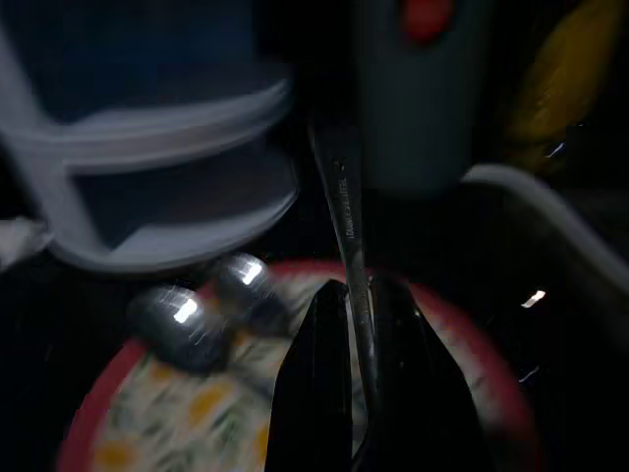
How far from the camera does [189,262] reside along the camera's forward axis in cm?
30.7

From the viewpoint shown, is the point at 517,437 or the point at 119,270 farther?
the point at 119,270

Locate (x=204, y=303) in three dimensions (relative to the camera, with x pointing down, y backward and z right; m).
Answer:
(0.046, -0.275, -0.079)

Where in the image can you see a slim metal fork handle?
(344, 210)

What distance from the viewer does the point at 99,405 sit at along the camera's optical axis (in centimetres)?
21.0

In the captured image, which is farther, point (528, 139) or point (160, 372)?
point (528, 139)

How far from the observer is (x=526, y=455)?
0.181 meters

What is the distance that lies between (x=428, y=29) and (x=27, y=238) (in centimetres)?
36.7

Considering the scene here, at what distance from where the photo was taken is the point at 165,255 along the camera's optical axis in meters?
0.301

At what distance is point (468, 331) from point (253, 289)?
132 mm

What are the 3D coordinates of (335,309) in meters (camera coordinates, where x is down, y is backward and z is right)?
(0.016, -0.090, 0.004)

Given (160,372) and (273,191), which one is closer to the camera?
(160,372)

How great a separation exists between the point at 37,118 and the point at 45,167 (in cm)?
3.5

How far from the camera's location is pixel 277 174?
385 millimetres

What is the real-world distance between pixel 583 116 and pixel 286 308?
0.368m

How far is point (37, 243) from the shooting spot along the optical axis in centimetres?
33.4

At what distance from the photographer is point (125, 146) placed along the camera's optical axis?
261 mm

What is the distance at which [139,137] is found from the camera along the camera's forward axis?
259 mm
